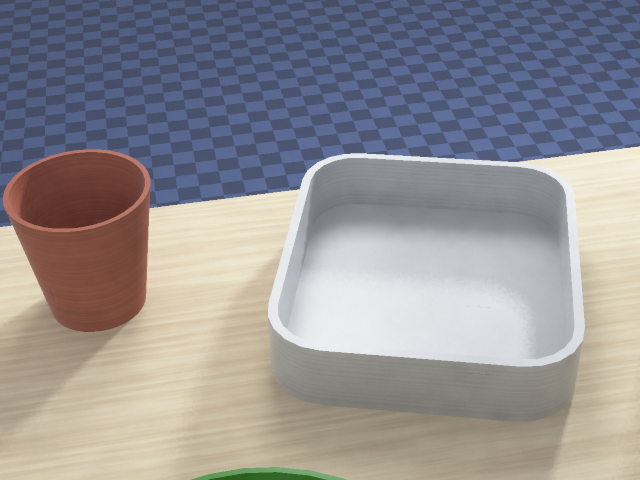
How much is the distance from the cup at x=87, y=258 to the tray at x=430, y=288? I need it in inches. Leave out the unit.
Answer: 8.0
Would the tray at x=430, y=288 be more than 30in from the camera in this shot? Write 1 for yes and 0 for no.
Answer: 0
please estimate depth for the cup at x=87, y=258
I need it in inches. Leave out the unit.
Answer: 23.2
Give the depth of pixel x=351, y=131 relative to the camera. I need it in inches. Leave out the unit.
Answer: 83.3
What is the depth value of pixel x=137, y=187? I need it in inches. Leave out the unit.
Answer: 24.8
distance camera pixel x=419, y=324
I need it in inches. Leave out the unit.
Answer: 24.7
